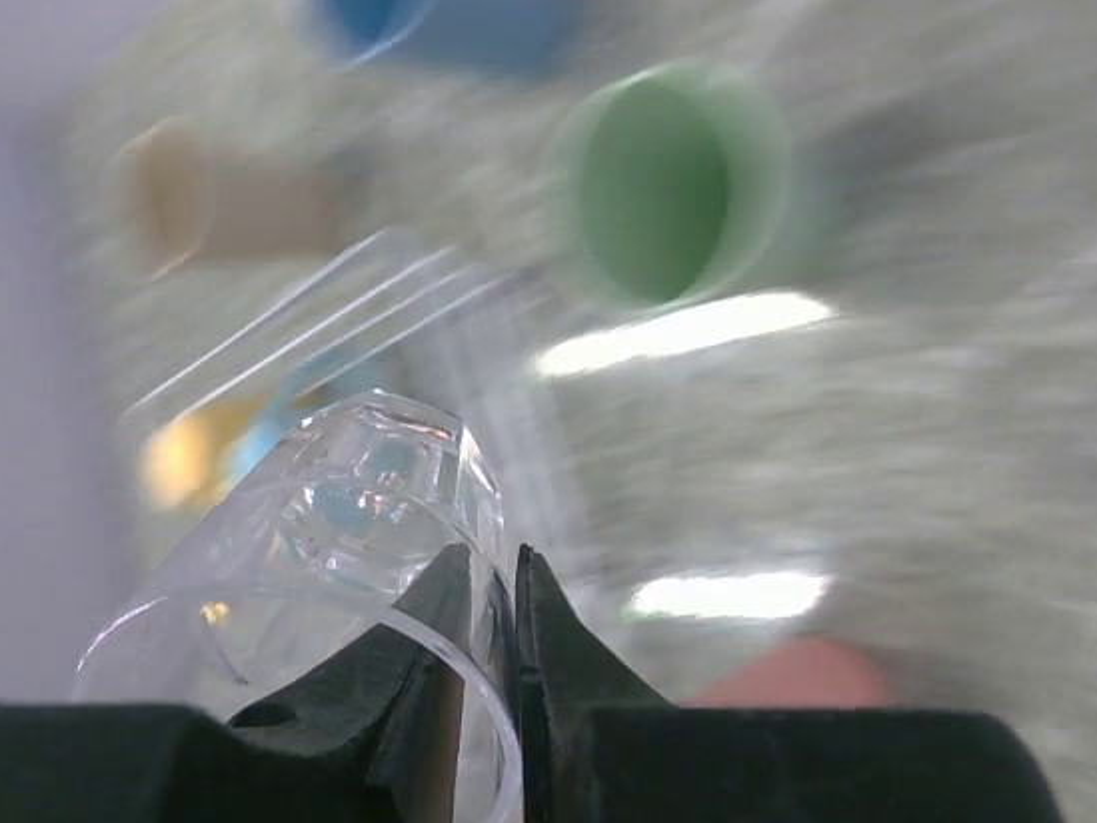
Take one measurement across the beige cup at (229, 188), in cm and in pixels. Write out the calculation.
True size ≈ 14.1 cm
Edges: (128, 200), (336, 176)
Size in pixels = √((336 - 128)² + (200 - 176)²) = 209 px
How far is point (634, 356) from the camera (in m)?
0.45
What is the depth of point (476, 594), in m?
0.12
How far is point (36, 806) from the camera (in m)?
0.03
